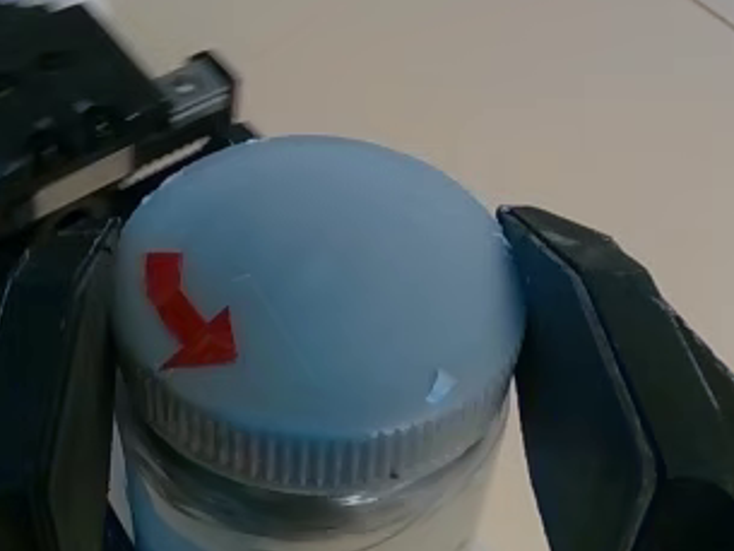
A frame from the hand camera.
(1) How far is the point at 241,467 away from the cap at 309,297? In cm, please.
Solution: Best guess: 2.1 centimetres.
(2) For the log: distance between the point at 448,352 and the point at 241,241? In cm, please.
Solution: Close to 2.8 centimetres.
(3) Estimate how far from the lens the point at 133,330 is. In cm, please.
Solution: 10.8 centimetres or so.
